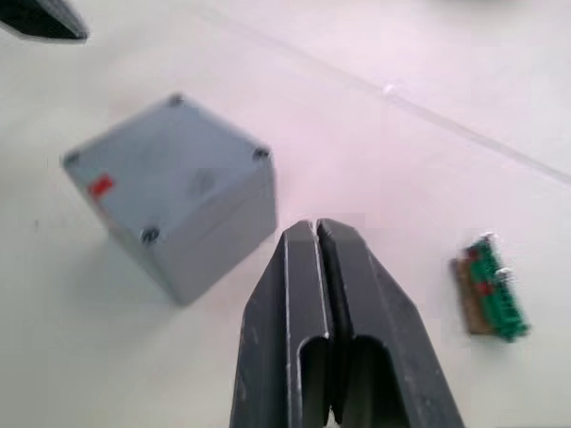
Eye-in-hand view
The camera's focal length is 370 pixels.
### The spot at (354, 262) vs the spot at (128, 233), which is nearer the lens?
The spot at (354, 262) is in front.

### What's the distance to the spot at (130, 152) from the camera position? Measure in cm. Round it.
It's about 18 cm away.

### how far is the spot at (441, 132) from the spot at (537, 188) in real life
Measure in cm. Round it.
Straight line: 7 cm.

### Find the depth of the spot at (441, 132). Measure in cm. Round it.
Depth: 27 cm.

